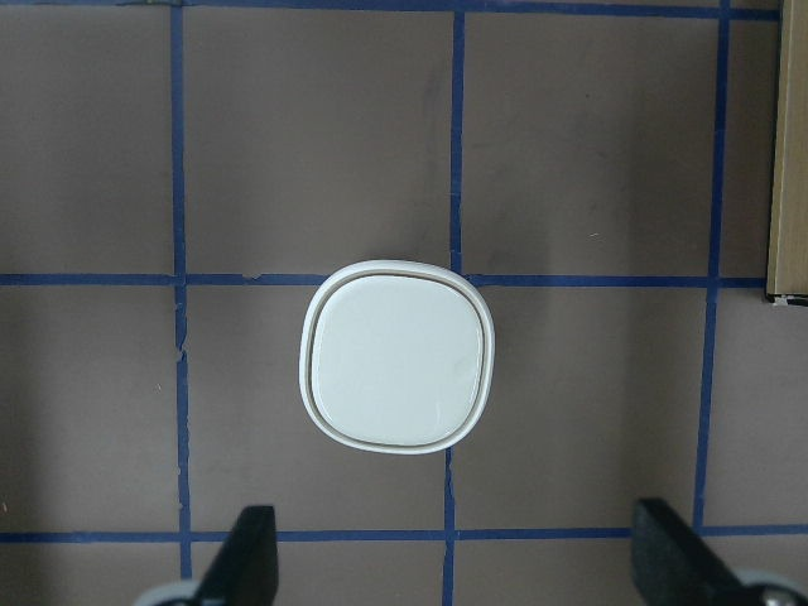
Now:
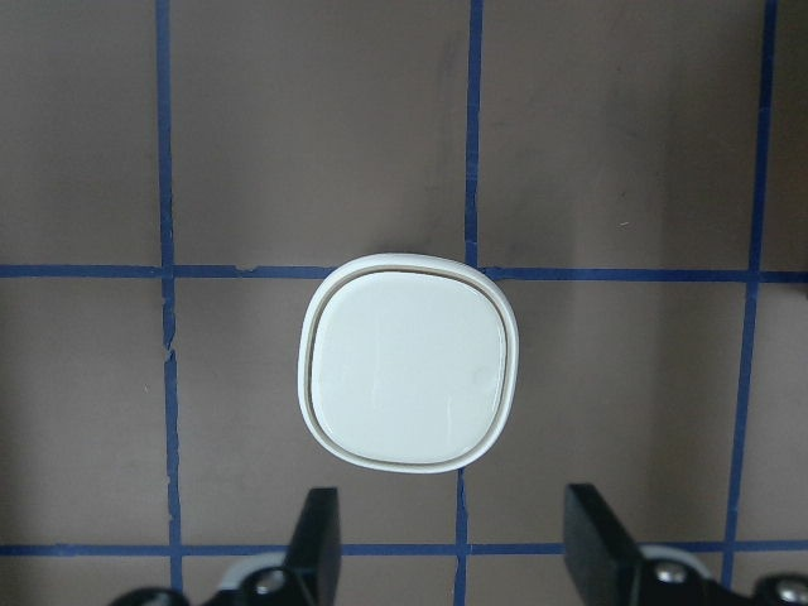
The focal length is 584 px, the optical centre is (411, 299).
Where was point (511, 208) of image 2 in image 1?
[492, 221]
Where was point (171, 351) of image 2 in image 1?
[182, 352]
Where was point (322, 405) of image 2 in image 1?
[321, 395]
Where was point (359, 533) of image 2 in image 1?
[355, 518]
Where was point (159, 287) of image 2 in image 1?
[172, 294]
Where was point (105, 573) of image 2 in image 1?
[120, 559]
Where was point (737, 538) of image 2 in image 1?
[704, 524]
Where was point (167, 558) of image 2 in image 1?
[177, 544]
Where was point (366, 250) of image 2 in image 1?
[360, 258]
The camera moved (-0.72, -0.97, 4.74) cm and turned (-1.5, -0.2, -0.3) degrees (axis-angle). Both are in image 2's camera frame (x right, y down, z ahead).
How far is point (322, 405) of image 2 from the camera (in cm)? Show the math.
Same point in image 1: (321, 395)
Lens distortion: small
Corrected for the turn = (321, 395) rotated by (1.5, 0.2, 0.3) degrees = (323, 379)
Disparity in y = 379 - 405 = -26 px
Pixels from centre = 379 - 299 = 80 px
Depth = (focal length · move down - pixels from centre · move ahead) / disparity = (584 · (-0.97) - 80 · 4.74) / (-26) = (-566.48 - 379.2) / (-26) = -945.68 / (-26) = 36.4 cm
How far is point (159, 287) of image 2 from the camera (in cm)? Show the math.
Same point in image 1: (172, 294)
Lens distortion: small
Corrected for the turn = (172, 294) rotated by (1.5, 0.2, 0.3) degrees = (174, 277)
Disparity in x = 174 - 159 = 15 px
Pixels from centre = 174 - 411 = -237 px
Depth = (focal length · move right - pixels from centre · move ahead) / disparity = (584 · (-0.72) - (-237) · 4.74) / 15 = (-420.48 - (-1123.38)) / 15 = 702.9 / 15 = 46.9 cm
